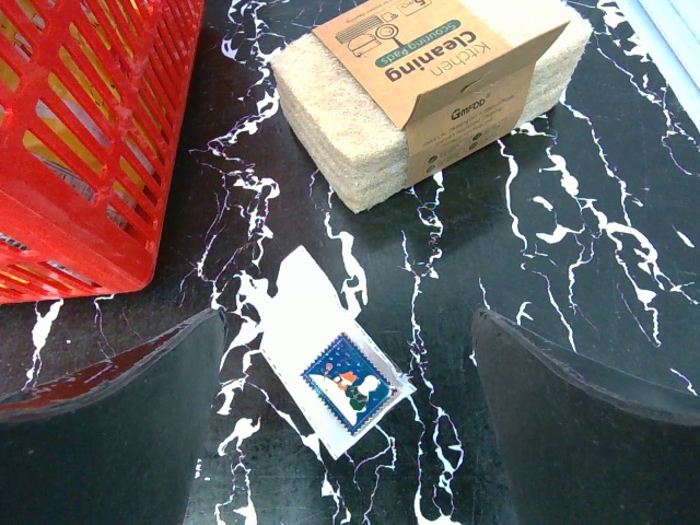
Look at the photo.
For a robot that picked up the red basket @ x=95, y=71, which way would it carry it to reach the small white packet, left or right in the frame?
right
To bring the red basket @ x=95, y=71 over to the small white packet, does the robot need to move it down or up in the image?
down
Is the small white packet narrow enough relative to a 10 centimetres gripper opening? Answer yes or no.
yes
